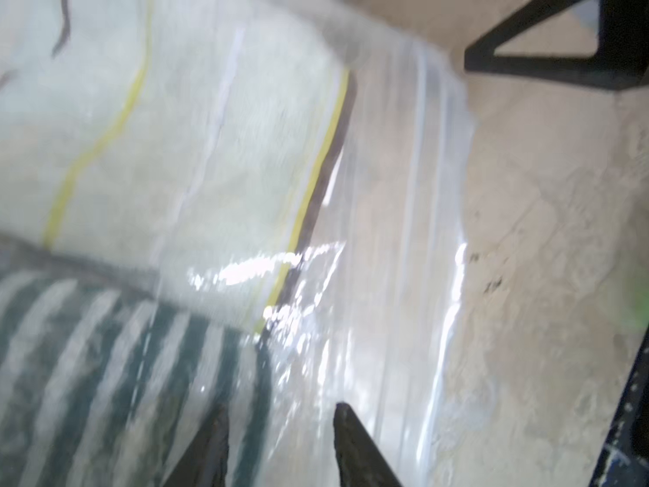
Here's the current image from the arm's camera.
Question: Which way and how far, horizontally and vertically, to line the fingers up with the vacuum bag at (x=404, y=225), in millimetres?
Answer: 82 millimetres to the right and 15 millimetres up

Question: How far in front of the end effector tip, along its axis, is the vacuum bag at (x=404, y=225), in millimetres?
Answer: 126 millimetres

